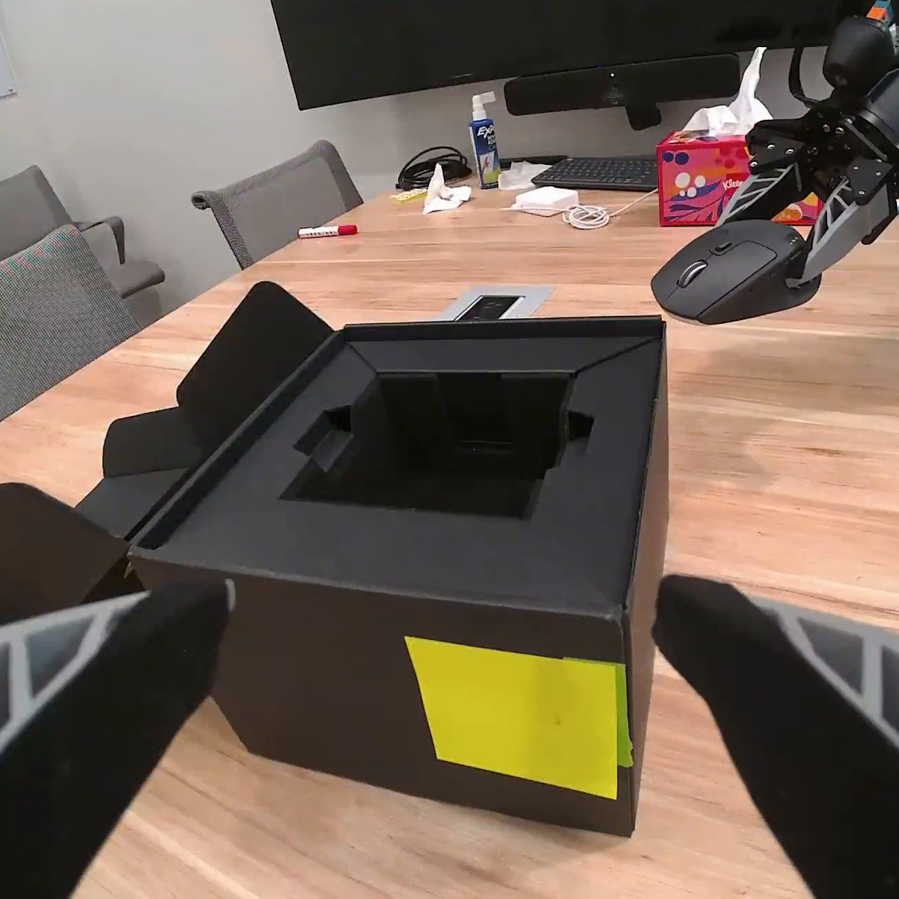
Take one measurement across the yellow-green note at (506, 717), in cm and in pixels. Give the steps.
Actual size ≈ 8.0 cm
Endpoints: (424, 707), (628, 733)
Apparent size = √((628 − 424)² + (733 − 707)²) = 206 px
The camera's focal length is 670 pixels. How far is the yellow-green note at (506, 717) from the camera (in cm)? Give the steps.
Distance from the camera = focal length × actual size ÷ apparent size = 670 × 8.0 ÷ 206 = 26.0 cm
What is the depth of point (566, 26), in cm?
124.3
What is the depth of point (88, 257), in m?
1.02
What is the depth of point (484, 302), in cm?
85.4
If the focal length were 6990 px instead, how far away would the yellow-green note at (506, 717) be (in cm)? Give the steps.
Distance from the camera = focal length × actual size ÷ apparent size = 6990 × 8.0 ÷ 206 = 271.5 cm
